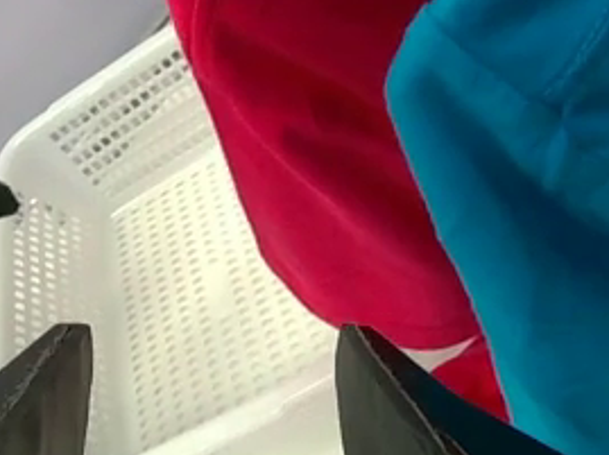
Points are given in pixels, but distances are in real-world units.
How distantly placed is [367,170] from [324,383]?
181 millimetres

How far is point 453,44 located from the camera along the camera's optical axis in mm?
167

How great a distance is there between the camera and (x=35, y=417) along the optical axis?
10.4cm

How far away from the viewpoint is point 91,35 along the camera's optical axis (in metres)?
0.82

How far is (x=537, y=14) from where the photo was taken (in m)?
0.17

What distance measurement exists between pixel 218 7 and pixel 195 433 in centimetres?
27.4

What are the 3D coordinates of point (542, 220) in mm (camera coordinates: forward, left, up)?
(191, -49, 1)

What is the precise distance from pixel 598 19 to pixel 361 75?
12.1 centimetres

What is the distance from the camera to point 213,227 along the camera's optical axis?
0.69 meters

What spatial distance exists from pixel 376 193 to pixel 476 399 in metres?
0.23

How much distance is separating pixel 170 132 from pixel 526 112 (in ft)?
1.89

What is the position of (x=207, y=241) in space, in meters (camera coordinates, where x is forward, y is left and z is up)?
(0.686, 0.077, -0.011)

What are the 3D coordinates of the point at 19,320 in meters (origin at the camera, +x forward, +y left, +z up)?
(0.618, 0.204, -0.066)

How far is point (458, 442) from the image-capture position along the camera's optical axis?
9.5 cm

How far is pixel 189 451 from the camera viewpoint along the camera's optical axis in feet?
1.53

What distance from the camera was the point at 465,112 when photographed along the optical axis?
17.5 centimetres

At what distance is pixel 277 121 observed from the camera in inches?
11.02
